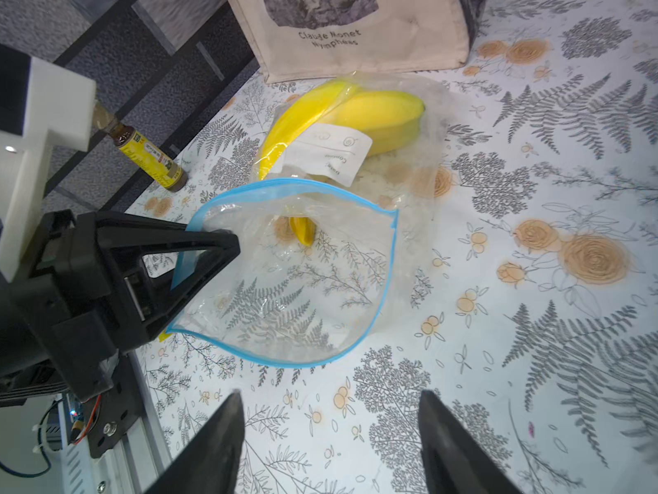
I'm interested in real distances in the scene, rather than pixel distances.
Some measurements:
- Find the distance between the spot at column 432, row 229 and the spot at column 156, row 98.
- about 21.7 in
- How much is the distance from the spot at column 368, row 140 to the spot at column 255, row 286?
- about 7.9 in
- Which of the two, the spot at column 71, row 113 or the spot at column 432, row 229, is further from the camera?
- the spot at column 432, row 229
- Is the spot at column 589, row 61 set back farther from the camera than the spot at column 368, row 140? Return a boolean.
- true
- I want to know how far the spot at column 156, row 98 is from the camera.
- about 20.5 in
